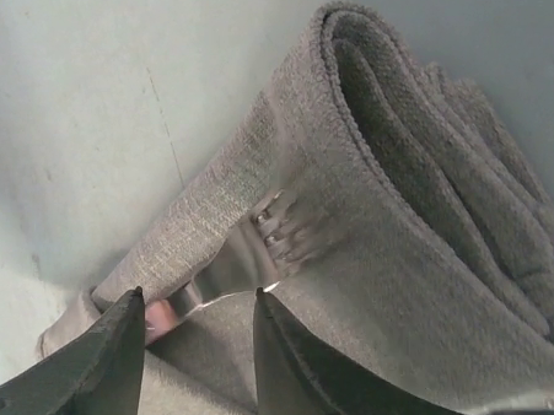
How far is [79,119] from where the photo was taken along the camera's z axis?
240 millimetres

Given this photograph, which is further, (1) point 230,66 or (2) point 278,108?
(1) point 230,66

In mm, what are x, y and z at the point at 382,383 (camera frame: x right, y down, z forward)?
(16, 28, 85)

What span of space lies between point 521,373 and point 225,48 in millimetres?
122

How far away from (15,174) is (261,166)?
23.0cm

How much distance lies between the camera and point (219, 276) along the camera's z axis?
16.2 cm

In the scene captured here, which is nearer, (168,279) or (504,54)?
(504,54)

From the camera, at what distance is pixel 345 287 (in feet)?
0.439

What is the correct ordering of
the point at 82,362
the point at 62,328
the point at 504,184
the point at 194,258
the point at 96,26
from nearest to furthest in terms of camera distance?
the point at 82,362 → the point at 504,184 → the point at 194,258 → the point at 96,26 → the point at 62,328

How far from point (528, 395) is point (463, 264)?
0.115 feet

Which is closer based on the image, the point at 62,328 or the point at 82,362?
the point at 82,362

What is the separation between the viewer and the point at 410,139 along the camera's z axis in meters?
0.121

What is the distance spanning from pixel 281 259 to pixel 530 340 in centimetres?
6.0

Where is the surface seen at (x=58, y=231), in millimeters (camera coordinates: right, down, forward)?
(-123, 13, 284)

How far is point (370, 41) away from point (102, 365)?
86 millimetres

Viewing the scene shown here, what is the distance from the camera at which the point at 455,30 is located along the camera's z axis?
0.126m

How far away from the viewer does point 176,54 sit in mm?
187

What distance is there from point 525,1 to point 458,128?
0.027 m

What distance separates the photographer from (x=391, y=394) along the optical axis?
8.0 centimetres

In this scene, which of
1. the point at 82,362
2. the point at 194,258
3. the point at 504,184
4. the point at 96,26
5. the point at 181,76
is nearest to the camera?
the point at 82,362

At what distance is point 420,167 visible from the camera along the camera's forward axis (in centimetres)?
12.1

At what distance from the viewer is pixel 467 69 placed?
126mm

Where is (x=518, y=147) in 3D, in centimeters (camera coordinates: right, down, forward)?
(5.1, -1.2, 12.2)
